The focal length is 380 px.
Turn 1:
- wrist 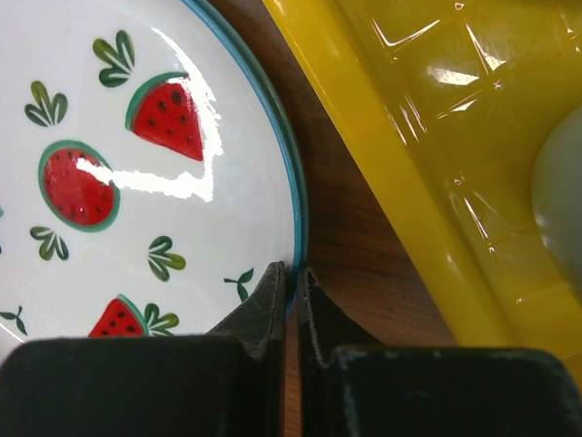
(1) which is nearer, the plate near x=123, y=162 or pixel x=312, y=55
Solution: Of the plate near x=123, y=162 and pixel x=312, y=55, nearest the camera position is pixel x=312, y=55.
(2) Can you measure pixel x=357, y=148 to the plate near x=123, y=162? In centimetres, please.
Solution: The straight-line distance between pixel x=357, y=148 and the plate near x=123, y=162 is 11.7 centimeters.
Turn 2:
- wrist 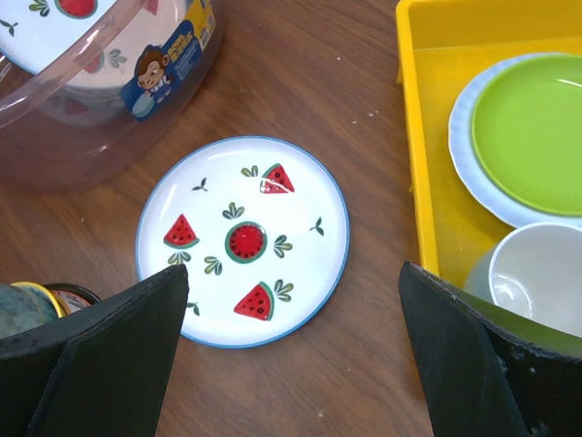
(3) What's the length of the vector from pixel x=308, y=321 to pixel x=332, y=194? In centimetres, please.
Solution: Taking depth into account, pixel x=308, y=321 and pixel x=332, y=194 are 11.9 centimeters apart.
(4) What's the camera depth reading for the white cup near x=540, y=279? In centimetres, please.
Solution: The distance between the camera and the white cup near x=540, y=279 comes out to 29.7 centimeters.
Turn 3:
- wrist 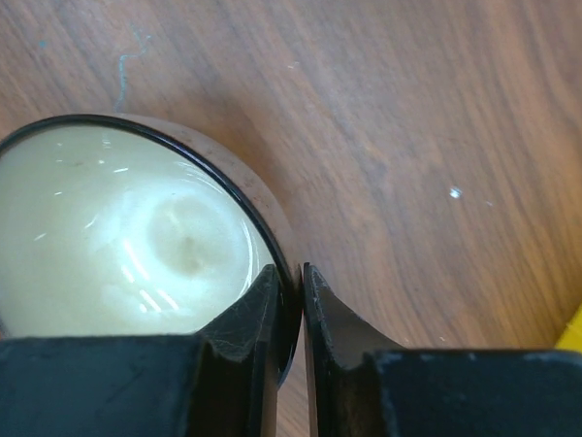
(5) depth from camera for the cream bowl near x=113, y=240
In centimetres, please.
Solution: Relative to the camera, the cream bowl near x=113, y=240 sits at a depth of 18.0 centimeters.
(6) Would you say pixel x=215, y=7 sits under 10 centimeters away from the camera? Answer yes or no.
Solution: no
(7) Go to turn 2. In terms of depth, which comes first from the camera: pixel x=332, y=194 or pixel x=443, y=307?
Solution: Between pixel x=332, y=194 and pixel x=443, y=307, the one that comes first in depth is pixel x=443, y=307.
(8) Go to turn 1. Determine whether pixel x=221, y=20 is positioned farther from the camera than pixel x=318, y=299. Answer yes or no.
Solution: yes
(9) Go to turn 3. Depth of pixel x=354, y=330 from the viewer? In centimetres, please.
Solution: Pixel x=354, y=330 appears at a camera distance of 8.2 centimeters.
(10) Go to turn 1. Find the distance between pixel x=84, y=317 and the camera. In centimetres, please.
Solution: The camera depth at pixel x=84, y=317 is 20.1 centimeters.
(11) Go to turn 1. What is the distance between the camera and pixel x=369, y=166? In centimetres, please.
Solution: The picture puts pixel x=369, y=166 at a depth of 9.3 centimeters.
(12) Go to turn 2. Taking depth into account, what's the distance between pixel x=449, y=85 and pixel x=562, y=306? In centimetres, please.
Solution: Between pixel x=449, y=85 and pixel x=562, y=306, the distance is 23.8 centimeters.
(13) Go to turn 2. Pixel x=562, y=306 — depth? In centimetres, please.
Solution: The picture puts pixel x=562, y=306 at a depth of 28.7 centimeters.
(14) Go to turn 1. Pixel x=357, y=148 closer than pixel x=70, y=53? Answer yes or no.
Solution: yes
